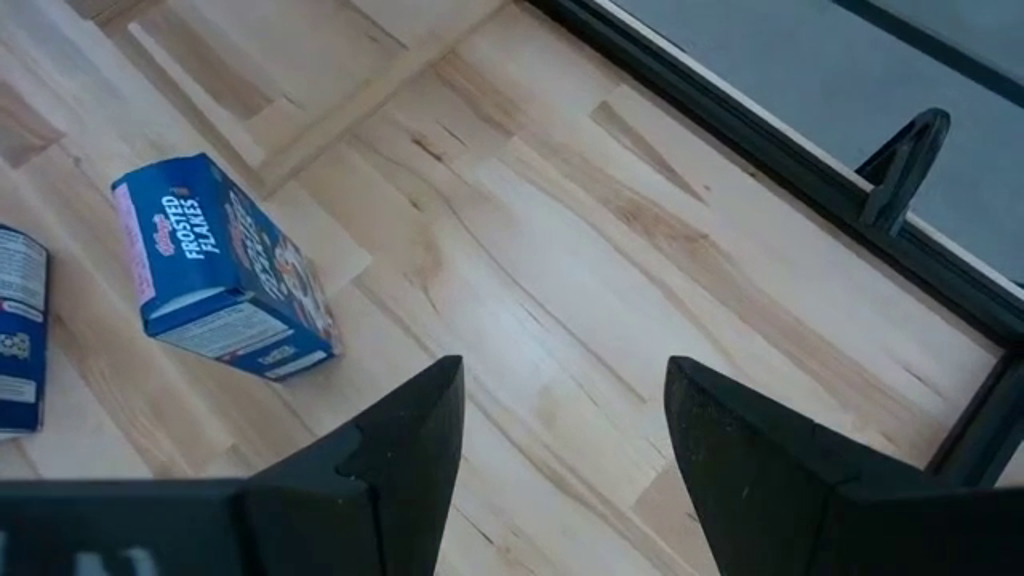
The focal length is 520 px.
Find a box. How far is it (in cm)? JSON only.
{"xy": [232, 303], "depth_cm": 20.1}
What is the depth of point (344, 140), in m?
0.364
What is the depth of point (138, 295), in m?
0.196
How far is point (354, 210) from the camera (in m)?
0.345
